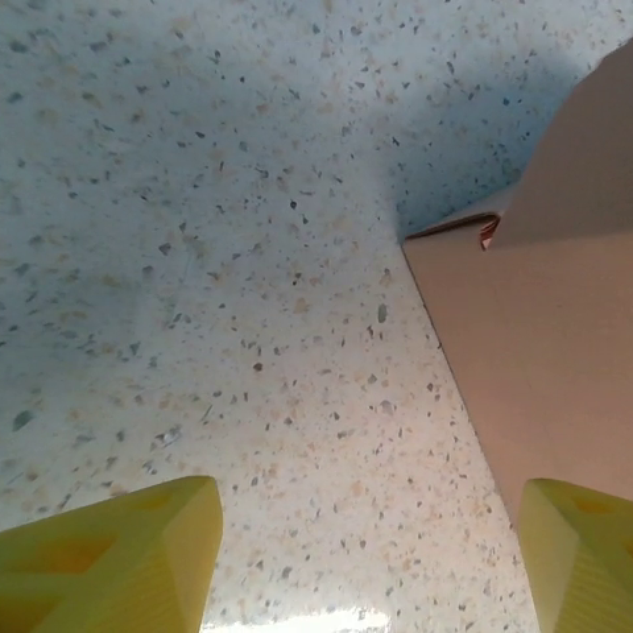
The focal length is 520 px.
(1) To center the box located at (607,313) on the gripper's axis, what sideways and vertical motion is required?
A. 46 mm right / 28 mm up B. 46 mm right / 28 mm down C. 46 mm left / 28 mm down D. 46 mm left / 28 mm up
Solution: A
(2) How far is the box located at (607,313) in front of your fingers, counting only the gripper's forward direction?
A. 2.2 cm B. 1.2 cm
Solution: A
